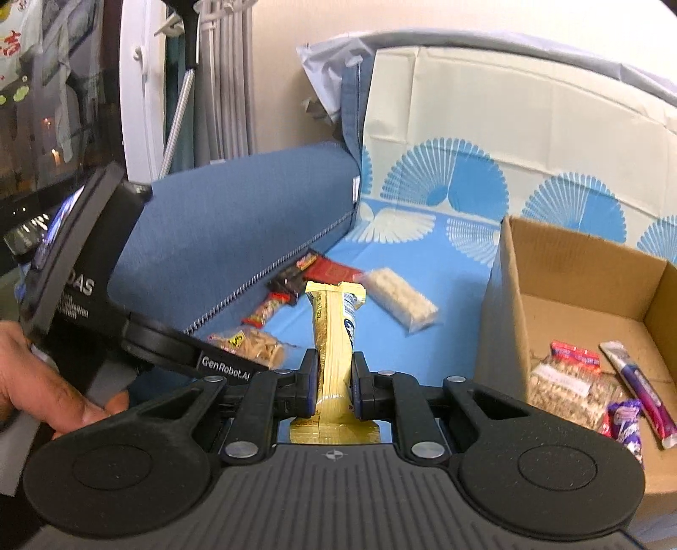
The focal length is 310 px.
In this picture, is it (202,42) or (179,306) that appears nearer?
(179,306)

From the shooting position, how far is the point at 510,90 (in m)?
0.495

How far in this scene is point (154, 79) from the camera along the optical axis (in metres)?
0.733

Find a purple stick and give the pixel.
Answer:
(639,394)

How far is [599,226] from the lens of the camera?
0.488m

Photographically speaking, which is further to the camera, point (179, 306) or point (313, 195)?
point (313, 195)

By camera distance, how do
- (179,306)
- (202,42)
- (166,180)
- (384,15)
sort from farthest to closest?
(384,15) → (202,42) → (166,180) → (179,306)

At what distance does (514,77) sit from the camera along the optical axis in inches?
18.98

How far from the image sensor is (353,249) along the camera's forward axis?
1.847 ft

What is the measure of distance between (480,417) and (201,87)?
89.7 centimetres

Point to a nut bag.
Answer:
[563,389]

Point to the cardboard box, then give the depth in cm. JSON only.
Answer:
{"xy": [576, 262], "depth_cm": 32.4}

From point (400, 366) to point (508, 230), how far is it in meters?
0.184

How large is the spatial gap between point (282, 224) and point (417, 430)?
390 millimetres

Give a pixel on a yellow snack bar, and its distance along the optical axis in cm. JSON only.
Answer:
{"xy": [334, 334], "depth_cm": 13.3}

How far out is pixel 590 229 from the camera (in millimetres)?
500

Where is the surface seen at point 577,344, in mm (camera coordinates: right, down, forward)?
(283, 71, 285)

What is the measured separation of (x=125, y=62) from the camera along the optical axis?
2.255 ft

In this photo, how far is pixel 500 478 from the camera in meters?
0.044

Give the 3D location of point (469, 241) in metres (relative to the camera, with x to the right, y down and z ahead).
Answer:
(0.266, -0.083, 0.583)

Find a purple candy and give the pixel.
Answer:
(626, 423)

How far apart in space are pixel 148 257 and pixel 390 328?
0.271 metres
